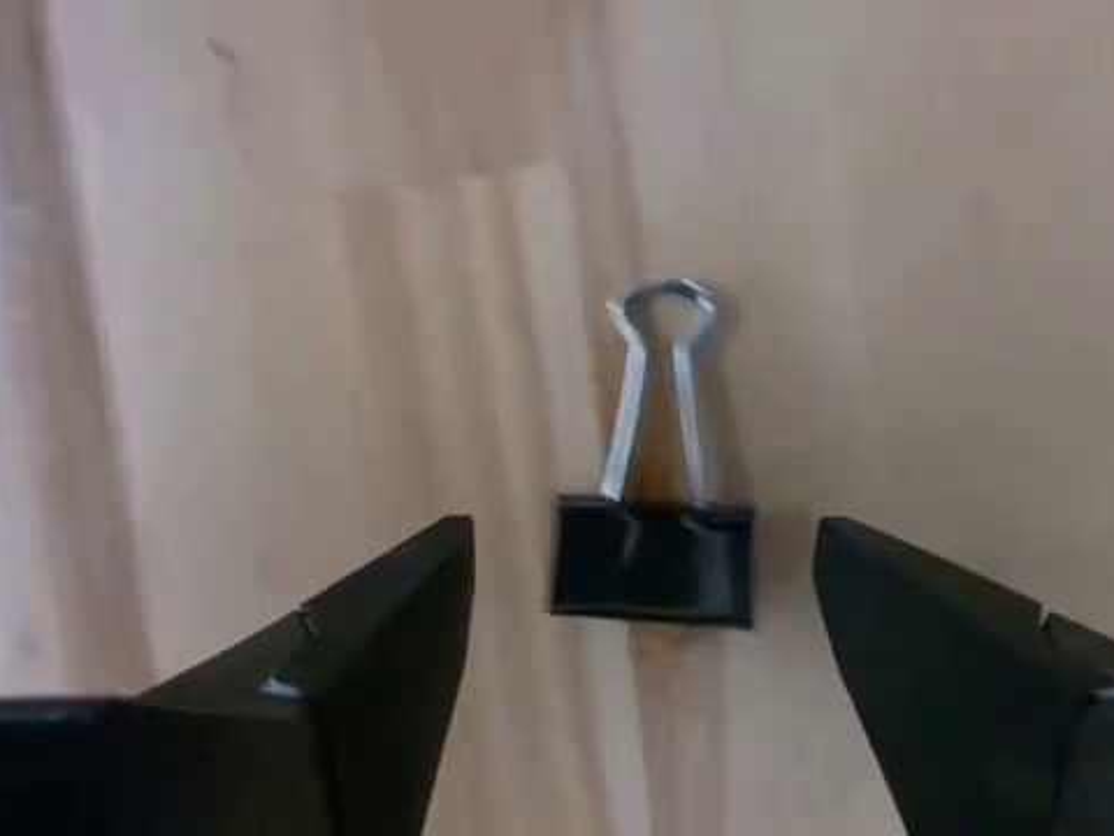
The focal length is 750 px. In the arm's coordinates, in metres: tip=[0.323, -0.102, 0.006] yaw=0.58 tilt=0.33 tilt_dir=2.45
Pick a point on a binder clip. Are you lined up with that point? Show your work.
Binder clip: at (653, 546)
Spot straight below the gripper: (663, 529)
Offset right in the image ≈ -0.002 m
Offset up in the image ≈ -0.003 m
Image right, in the arm's axes = (cos(yaw), sin(yaw)) = (cos(0.58), sin(0.58)) = (0.836, 0.548)
Image up, in the arm's axes = (-sin(yaw), cos(yaw)) = (-0.548, 0.836)
Move = offset right * image right + offset up * image up = -0.002 * (0.836, 0.548) + (-0.003) * (-0.548, 0.836) = (0.000, -0.004) m
Target = tip + move = (0.323, -0.102) + (0.000, -0.004) = (0.323, -0.106) m
Distance to move = sqrt(0.000^2 + (-0.004)^2) = 0.004 m
Lined up (within 0.02 m)? 0.004 < 0.02, so yes
